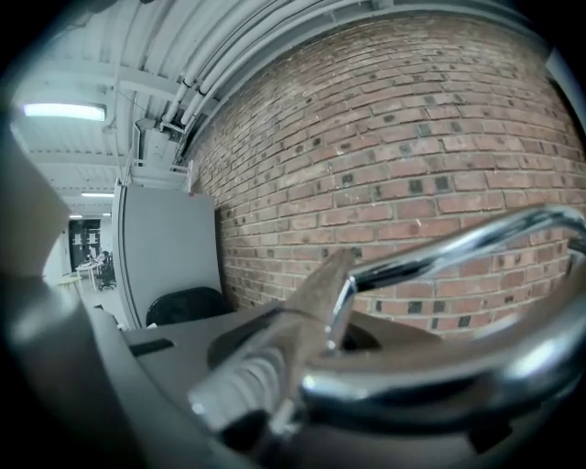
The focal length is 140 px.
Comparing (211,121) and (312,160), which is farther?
(211,121)

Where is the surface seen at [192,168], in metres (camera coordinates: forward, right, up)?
(1.079, -1.005, 0.633)

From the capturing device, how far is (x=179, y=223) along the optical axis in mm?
588

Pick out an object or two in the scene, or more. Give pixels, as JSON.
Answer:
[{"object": "brick wall", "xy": [413, 120]}]

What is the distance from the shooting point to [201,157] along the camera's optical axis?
1.130m

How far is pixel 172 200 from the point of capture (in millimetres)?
559

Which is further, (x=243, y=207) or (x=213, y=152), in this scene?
(x=213, y=152)

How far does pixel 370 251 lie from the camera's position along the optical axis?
1.267 feet

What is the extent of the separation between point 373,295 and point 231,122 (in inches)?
53.09

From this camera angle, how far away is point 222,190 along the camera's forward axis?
853 millimetres

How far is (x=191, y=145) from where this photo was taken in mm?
1432

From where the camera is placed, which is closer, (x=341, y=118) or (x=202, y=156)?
(x=341, y=118)

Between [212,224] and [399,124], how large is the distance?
98.9cm

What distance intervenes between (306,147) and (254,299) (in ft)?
2.571

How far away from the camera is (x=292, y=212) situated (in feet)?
1.766

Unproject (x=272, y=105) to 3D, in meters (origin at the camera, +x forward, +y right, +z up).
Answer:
(0.589, -0.132, 0.696)

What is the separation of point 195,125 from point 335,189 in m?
1.896

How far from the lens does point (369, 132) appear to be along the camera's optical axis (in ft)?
1.185
